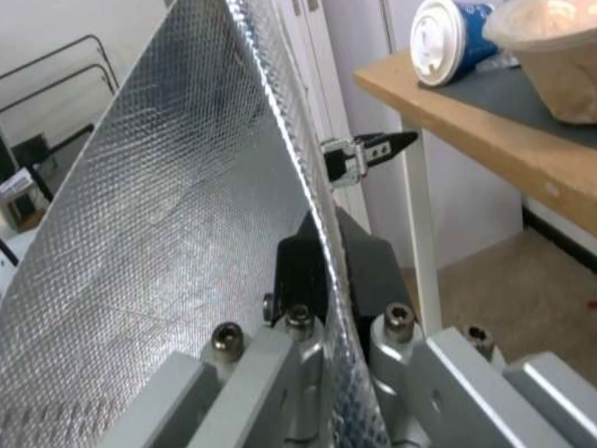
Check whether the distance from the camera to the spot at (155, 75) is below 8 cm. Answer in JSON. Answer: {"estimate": false}
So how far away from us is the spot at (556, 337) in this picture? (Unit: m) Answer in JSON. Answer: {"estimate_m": 1.030}
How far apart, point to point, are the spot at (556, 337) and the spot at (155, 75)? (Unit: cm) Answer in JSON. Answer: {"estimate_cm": 122.2}
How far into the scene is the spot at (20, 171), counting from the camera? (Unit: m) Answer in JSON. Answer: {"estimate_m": 2.154}
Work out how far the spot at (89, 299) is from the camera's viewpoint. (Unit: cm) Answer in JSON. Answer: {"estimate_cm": 16.3}
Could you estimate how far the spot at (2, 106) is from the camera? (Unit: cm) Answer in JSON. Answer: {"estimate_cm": 271.9}
